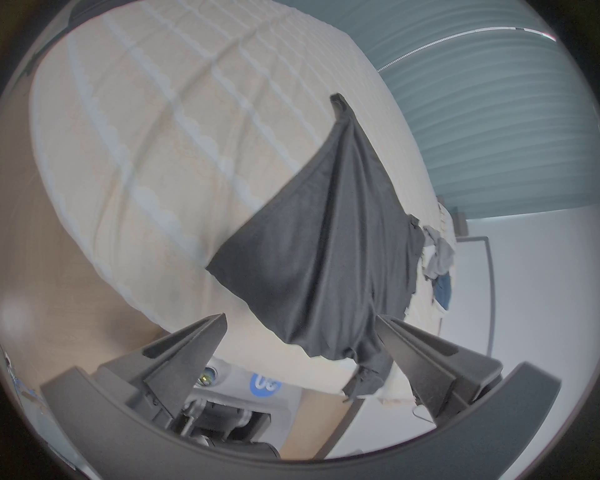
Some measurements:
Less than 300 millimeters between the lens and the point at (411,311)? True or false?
False
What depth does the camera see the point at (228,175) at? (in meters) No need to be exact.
Around 0.14 meters
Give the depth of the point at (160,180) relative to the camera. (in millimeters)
Around 104 millimeters
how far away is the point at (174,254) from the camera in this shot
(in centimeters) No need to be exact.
Around 11 centimeters
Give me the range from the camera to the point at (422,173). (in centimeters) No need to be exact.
Around 80 centimeters
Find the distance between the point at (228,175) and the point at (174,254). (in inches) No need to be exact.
Around 3 inches
